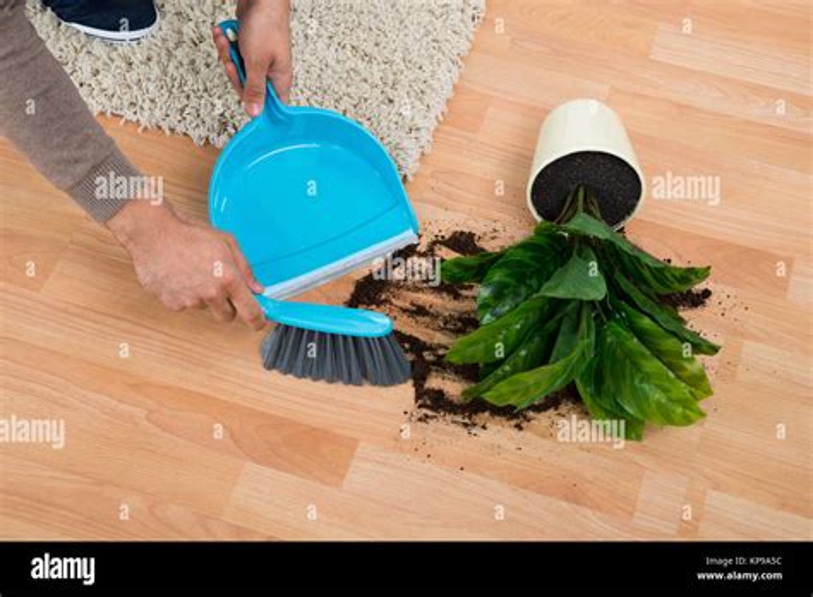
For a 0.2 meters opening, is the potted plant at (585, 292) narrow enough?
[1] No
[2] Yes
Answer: 1
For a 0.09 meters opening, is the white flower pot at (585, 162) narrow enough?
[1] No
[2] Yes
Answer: 1
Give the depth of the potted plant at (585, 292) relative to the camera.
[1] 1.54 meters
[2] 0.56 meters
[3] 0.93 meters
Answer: 1
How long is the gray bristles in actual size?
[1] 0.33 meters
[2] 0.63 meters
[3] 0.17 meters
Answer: 3
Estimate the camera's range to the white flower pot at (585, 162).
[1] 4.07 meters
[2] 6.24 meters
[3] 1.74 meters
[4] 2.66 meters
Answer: 3
